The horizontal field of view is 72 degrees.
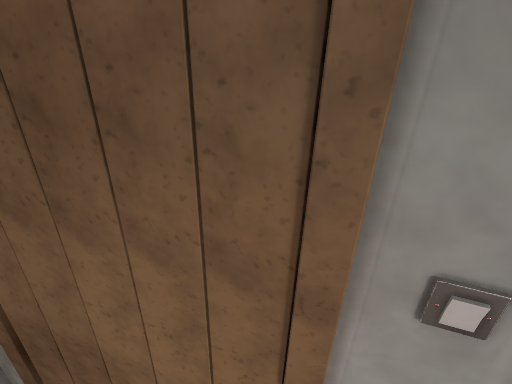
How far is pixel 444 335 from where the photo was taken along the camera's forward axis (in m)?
0.507

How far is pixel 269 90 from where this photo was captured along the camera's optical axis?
38.1 cm

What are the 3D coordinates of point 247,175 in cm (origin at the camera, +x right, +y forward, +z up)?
(-1.1, 44.7, 2.1)

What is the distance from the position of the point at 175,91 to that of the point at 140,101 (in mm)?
55

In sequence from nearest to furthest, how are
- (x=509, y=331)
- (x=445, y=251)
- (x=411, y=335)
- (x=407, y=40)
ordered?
(x=407, y=40)
(x=445, y=251)
(x=509, y=331)
(x=411, y=335)

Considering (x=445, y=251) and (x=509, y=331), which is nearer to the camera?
(x=445, y=251)

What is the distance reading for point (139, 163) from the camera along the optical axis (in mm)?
498

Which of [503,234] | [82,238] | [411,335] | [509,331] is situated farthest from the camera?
[82,238]

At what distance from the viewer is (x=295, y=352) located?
57.6cm

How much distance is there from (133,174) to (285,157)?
234mm

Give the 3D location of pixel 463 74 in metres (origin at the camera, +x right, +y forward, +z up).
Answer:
(0.197, 0.336, 0.112)

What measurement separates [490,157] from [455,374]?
0.364 m

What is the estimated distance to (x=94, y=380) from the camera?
95.9 cm

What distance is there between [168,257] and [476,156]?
1.495 feet

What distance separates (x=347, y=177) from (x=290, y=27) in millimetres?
164

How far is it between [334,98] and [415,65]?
85 mm

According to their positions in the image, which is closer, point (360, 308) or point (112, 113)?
point (112, 113)

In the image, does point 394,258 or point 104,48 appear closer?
point 104,48

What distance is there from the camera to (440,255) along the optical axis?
443mm

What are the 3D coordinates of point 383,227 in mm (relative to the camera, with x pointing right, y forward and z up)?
(162, 449, -45)

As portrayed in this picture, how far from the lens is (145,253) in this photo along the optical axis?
599mm

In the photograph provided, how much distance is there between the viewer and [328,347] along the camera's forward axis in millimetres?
543

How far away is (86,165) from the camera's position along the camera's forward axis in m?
0.536
